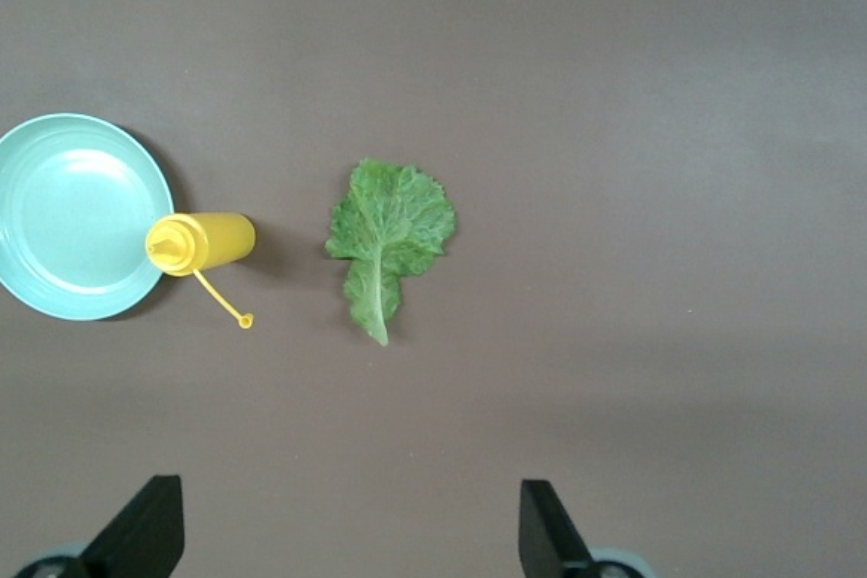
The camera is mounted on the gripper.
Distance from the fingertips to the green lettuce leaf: 0.399 m.
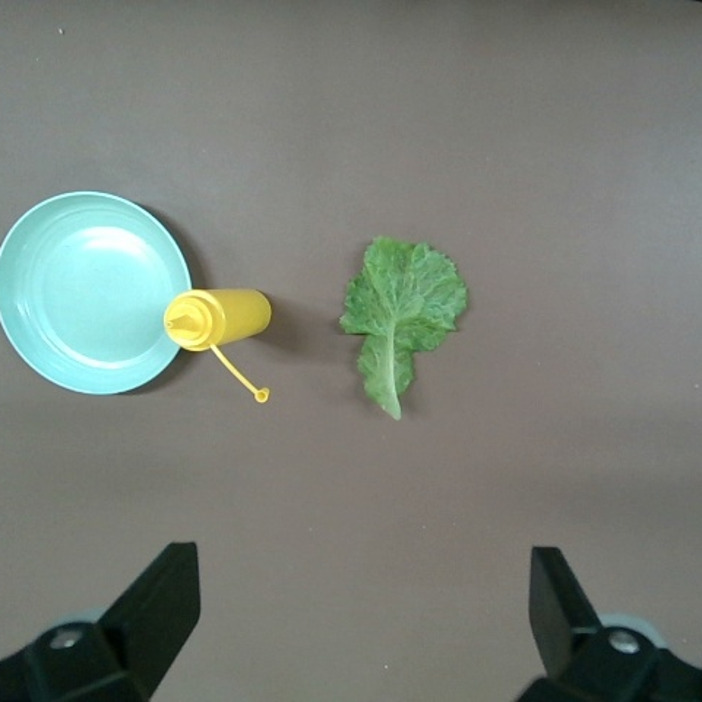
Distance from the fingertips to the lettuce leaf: 0.401 m.
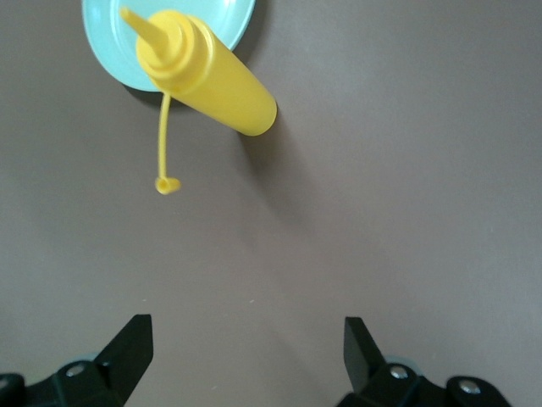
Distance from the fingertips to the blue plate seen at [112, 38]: 0.349 m.
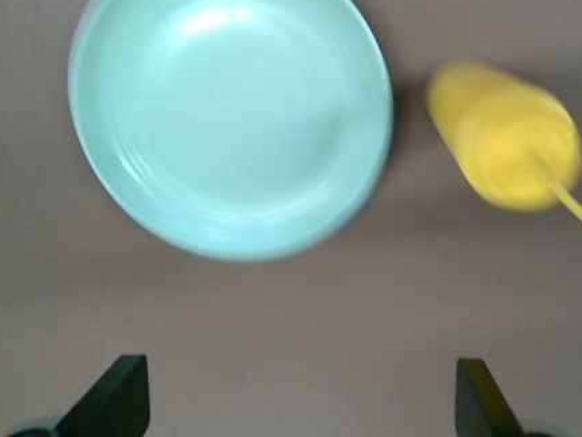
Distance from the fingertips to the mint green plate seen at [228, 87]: 0.221 m.
